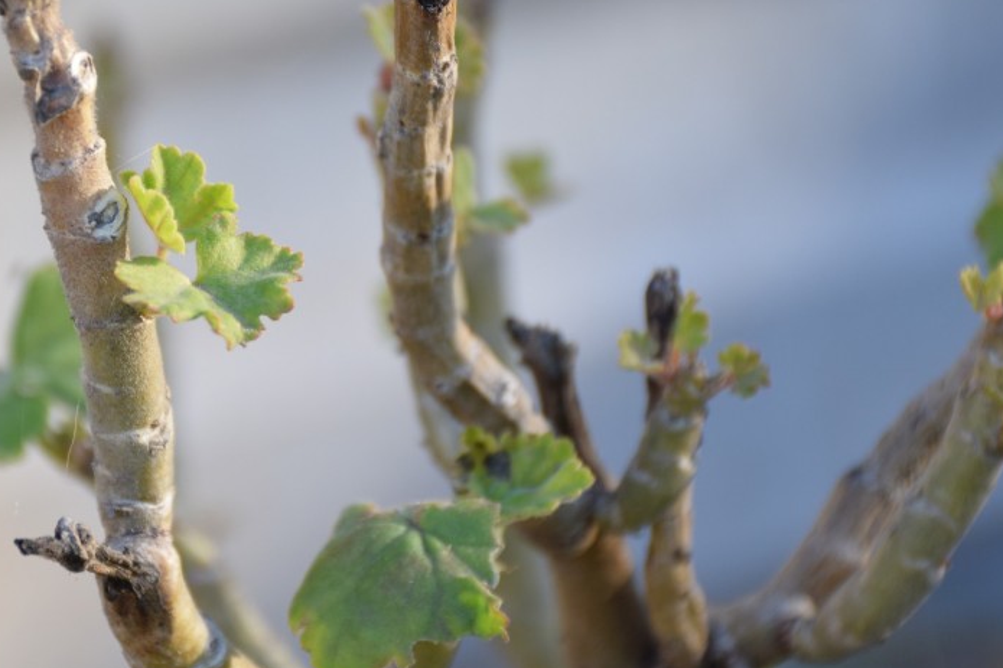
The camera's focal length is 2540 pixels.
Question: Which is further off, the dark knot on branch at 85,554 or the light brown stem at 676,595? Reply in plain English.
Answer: Of the dark knot on branch at 85,554 and the light brown stem at 676,595, the one sitting further away is the light brown stem.

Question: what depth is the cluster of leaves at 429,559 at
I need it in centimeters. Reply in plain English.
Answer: The cluster of leaves at 429,559 sits 34.8 cm from the camera.

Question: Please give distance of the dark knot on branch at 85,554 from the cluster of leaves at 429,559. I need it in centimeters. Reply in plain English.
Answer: The cluster of leaves at 429,559 lies at a distance from the dark knot on branch at 85,554 of about 5.8 cm.

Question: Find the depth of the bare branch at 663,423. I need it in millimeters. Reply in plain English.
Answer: Looking through the camera, the bare branch at 663,423 is about 377 mm away.

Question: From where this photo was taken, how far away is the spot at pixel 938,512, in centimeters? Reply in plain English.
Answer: The estimated depth of the spot at pixel 938,512 from the camera is 37.5 cm.

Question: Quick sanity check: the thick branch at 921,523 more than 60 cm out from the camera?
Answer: nope

